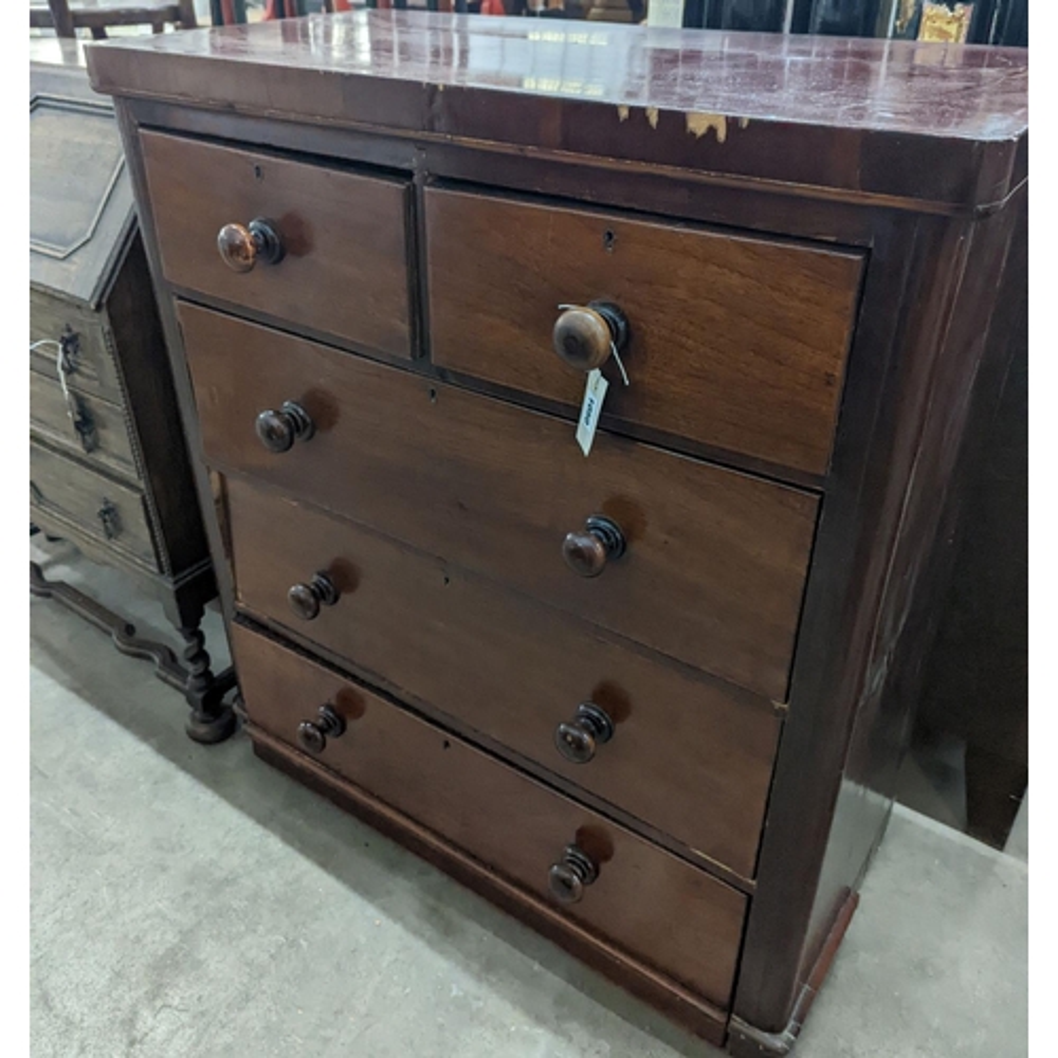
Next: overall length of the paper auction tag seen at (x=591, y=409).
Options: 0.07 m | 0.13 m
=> 0.07 m
